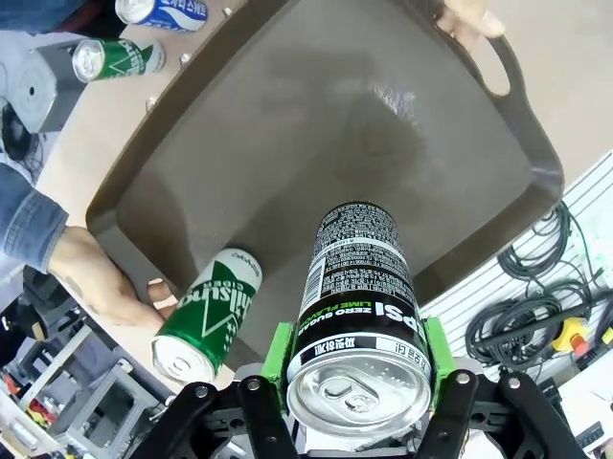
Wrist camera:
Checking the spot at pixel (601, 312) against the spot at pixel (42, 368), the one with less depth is the spot at pixel (601, 312).
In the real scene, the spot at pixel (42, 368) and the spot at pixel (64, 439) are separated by 96.6 centimetres, point to point.
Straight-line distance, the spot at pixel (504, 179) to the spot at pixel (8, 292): 305.3 centimetres.
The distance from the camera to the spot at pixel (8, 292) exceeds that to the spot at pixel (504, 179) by 171.0 centimetres.
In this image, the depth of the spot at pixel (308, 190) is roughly 29.7 centimetres.
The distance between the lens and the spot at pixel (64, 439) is 148.1 centimetres.
